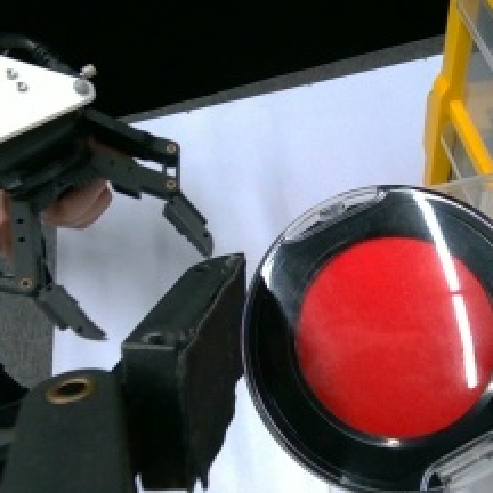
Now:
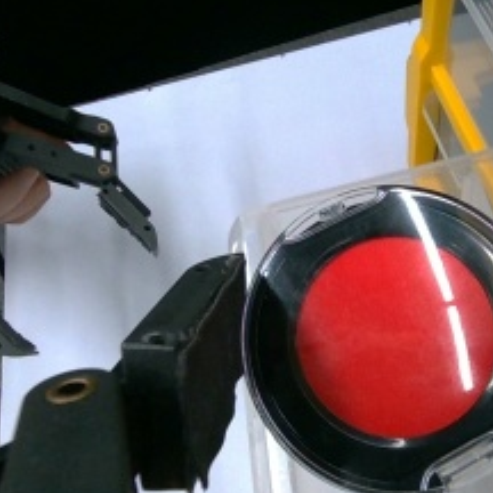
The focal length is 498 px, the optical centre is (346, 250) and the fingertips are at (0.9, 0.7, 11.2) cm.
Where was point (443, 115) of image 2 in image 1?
[459, 142]
